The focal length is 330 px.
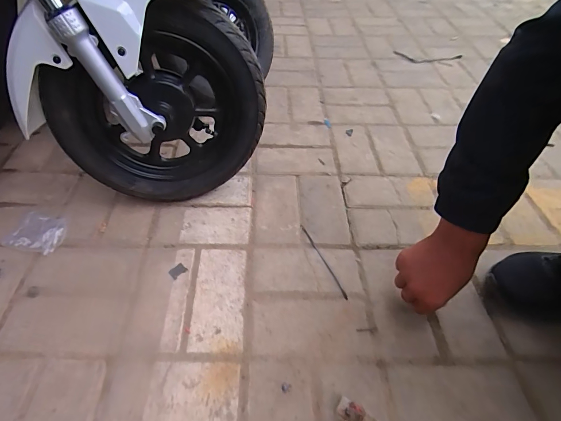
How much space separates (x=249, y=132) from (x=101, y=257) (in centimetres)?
36.1

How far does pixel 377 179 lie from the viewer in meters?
0.77

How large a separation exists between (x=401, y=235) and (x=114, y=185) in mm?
566

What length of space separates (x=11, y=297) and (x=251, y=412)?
0.44m

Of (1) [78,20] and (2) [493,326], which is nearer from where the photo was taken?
(1) [78,20]

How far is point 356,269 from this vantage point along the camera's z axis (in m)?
0.61

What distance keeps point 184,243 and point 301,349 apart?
0.933 ft

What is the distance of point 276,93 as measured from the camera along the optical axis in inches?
38.87

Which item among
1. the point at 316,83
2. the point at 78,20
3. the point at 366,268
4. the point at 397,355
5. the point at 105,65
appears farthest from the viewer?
the point at 316,83

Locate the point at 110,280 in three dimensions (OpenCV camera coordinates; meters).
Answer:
(-0.296, 0.121, 0.556)

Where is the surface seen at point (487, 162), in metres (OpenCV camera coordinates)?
(0.252, -0.059, 0.417)

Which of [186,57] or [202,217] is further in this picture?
[202,217]

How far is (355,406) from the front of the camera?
1.519ft

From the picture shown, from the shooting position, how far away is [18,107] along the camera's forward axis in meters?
0.48

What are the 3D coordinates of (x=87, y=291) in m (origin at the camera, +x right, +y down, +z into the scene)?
(-0.326, 0.136, 0.538)

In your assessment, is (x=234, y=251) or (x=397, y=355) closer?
(x=397, y=355)

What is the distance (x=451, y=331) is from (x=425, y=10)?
167.0cm

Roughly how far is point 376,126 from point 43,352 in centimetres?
87.5

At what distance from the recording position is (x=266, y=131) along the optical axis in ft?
2.78

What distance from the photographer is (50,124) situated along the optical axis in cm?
51.9

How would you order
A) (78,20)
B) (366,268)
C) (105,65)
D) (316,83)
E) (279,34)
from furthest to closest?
(279,34)
(316,83)
(366,268)
(105,65)
(78,20)

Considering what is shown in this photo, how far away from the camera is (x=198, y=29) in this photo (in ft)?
1.56

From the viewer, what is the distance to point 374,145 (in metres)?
0.85
